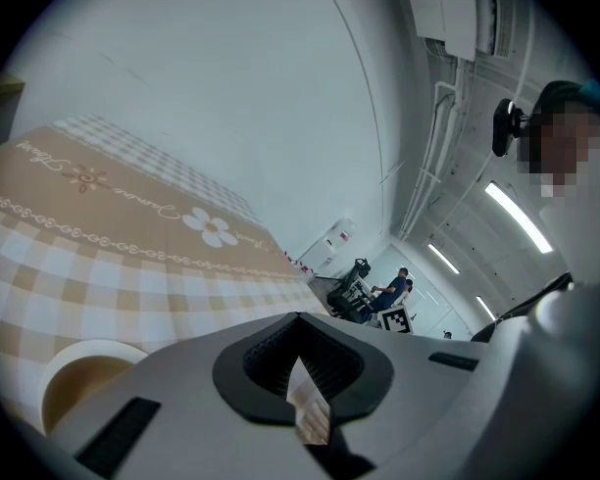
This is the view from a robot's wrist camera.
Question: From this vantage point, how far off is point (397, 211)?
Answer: 3.50 m.

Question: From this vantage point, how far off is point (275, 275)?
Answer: 0.49 m.

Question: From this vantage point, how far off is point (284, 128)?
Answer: 0.82 m.

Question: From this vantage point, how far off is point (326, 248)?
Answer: 2.02 m.

